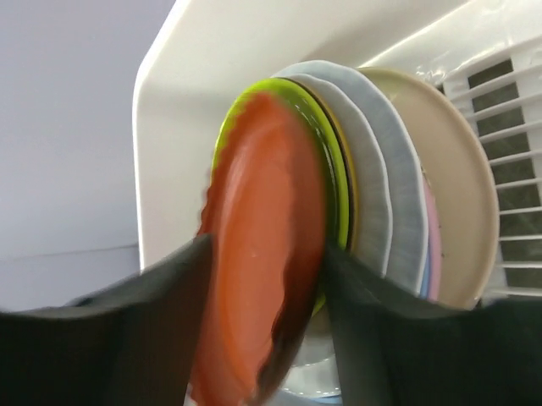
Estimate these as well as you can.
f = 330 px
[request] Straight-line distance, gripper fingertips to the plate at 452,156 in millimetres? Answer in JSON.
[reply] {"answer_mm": 123}
